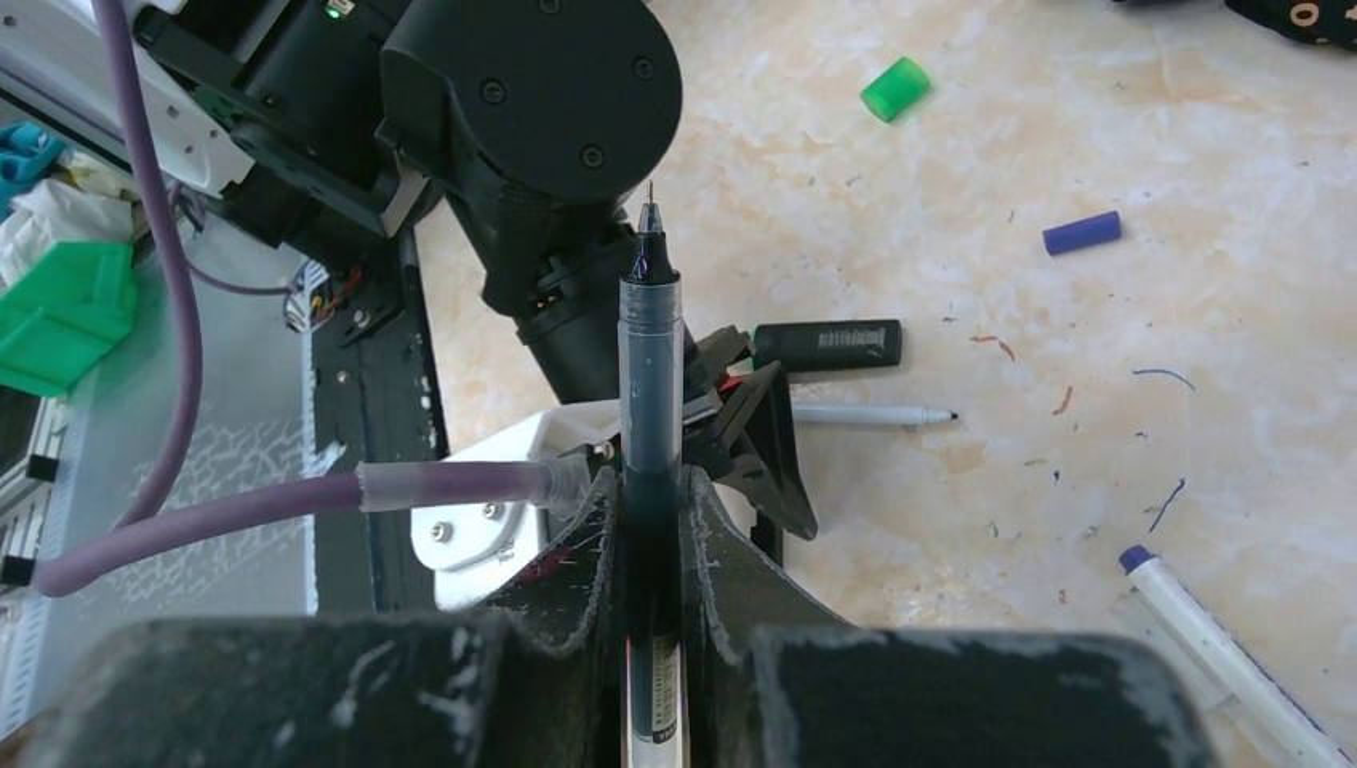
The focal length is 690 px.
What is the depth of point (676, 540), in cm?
11.4
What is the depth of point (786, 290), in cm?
38.8
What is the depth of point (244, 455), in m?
0.577
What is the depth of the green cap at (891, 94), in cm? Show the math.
Real size: about 3.5 cm
Opposite edges: (871, 111), (921, 69)
Size in pixels = sqrt((921 - 871)^2 + (111 - 69)^2) = 65 px
Depth = focal length * real size / size in pixels = 690 * 3.5 / 65 = 37.2 cm
